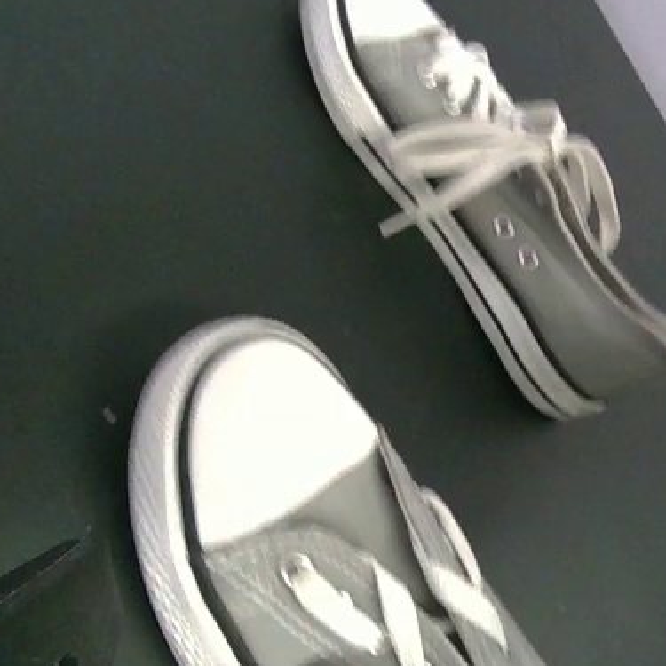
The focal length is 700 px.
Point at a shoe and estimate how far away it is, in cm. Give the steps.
Location: (487, 171)
Edges: (425, 233), (559, 115)
Size in the image = sqrt((559 - 425)^2 + (233 - 115)^2) = 179 px
Real size ≈ 8.1 cm
Distance from the camera = focal length * real size / size in the image = 700 * 8.1 / 179 = 31.7 cm
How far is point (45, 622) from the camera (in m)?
0.08
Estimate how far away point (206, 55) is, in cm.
29.2
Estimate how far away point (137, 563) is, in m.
0.20
